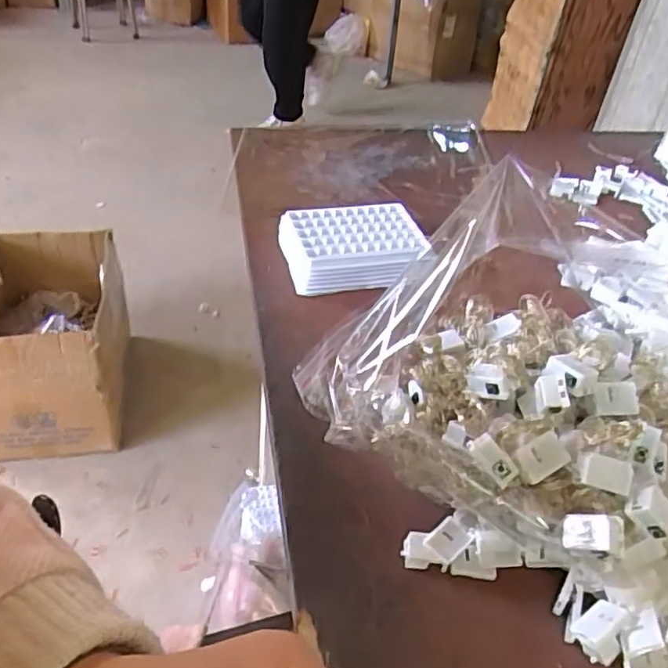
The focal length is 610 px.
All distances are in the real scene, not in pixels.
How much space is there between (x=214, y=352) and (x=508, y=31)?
1078mm

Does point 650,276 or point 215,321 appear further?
point 215,321

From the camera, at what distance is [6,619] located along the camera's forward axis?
0.753 ft

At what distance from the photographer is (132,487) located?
3.941ft

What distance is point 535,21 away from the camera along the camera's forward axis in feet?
4.505

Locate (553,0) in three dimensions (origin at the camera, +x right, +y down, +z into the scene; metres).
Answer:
(0.477, -0.727, 1.310)

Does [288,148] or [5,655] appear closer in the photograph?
[5,655]

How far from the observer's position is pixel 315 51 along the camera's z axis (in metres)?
2.687

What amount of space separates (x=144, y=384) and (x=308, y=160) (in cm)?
90.0

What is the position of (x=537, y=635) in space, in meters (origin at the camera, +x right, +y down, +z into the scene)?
(0.114, 0.168, 0.347)

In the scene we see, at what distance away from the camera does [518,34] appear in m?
1.418

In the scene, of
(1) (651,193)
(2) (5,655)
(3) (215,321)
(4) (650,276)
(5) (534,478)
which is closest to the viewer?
(2) (5,655)

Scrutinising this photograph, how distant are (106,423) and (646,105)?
1.313m

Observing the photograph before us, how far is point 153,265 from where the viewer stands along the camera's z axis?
1.901m

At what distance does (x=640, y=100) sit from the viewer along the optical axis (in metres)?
1.326

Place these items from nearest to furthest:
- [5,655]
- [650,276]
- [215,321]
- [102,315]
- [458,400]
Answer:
[5,655]
[458,400]
[650,276]
[102,315]
[215,321]

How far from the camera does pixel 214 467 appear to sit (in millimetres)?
1223

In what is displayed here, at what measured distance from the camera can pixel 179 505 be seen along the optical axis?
1.187 m

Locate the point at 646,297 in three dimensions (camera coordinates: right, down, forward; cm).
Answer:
(29.2, -3.4, 57.3)

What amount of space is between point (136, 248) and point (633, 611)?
73.54 inches

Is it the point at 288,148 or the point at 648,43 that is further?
the point at 648,43

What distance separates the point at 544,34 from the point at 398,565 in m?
1.367

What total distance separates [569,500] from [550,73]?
127.9cm
